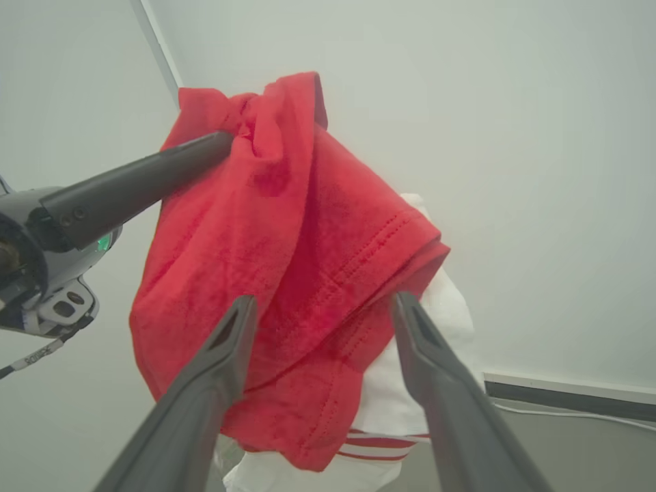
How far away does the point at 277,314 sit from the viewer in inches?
6.01

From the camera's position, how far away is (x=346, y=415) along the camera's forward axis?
15.4 centimetres

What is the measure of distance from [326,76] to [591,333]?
616 millimetres

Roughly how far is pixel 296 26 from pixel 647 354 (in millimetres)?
781

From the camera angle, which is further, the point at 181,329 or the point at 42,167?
the point at 42,167

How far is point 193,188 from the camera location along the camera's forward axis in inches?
5.91

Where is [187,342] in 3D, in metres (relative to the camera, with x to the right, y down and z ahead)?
(-0.055, 0.038, 0.130)

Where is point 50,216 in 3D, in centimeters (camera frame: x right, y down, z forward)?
(-10.3, -1.1, 11.9)

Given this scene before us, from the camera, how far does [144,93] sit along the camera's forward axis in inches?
28.86

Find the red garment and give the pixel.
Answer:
(300, 260)

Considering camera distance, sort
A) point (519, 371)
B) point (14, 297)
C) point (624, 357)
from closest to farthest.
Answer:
point (14, 297) → point (624, 357) → point (519, 371)

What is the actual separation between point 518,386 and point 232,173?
2.413 feet

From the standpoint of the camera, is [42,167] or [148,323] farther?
[42,167]

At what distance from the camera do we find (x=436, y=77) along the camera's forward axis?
1.637ft

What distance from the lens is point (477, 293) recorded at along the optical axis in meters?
0.626

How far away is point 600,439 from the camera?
579 millimetres

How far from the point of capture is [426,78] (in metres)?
0.508

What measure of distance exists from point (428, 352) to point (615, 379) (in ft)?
2.269
